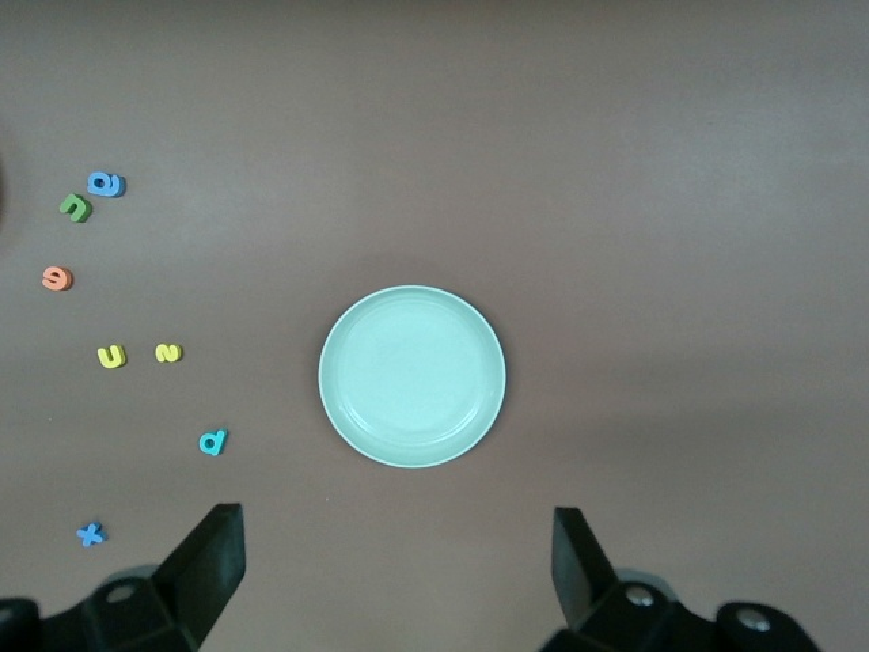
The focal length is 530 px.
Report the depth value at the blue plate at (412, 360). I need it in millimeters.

574 millimeters.

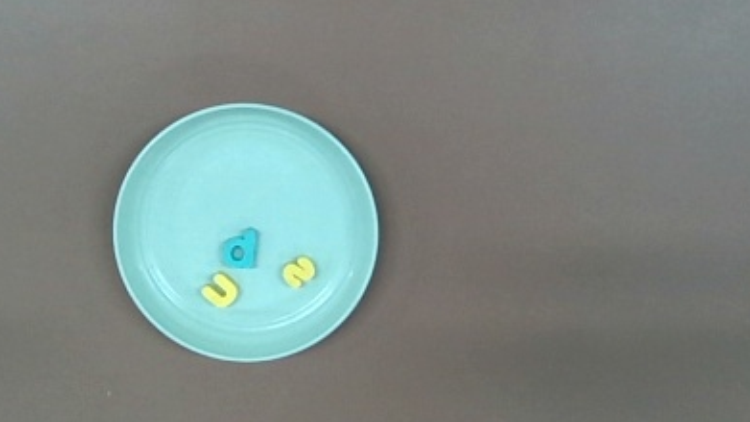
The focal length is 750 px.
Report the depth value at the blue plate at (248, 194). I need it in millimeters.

571 millimeters.

